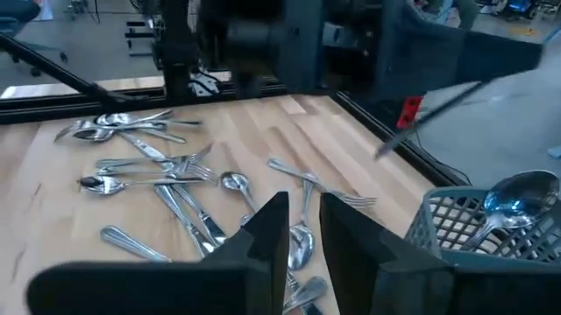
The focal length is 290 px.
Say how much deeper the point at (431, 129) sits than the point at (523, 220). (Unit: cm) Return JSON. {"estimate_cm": 188.0}
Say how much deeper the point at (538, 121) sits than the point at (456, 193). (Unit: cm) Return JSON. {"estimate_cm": 206.5}
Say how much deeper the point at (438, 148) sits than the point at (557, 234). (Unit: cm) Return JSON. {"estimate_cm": 168.3}
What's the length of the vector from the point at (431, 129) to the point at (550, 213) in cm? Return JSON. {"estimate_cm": 211.7}
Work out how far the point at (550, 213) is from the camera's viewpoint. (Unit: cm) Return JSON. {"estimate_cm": 21.2}
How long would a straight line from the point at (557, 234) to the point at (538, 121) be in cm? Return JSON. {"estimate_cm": 287.6}
